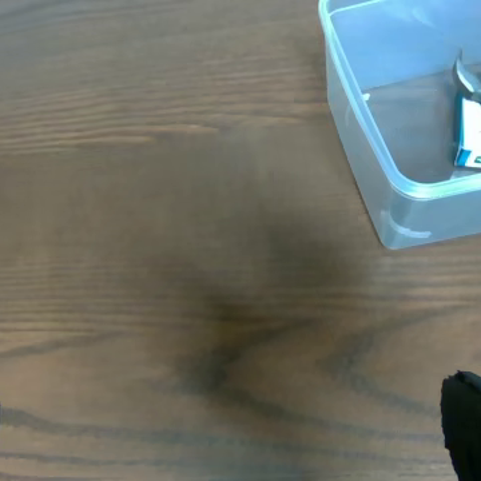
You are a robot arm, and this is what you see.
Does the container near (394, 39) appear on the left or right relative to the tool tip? right
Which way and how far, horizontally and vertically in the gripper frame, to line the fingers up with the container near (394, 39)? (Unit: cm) right by 13.2, up by 6.5
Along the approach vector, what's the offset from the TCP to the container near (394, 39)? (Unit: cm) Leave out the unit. 32.1
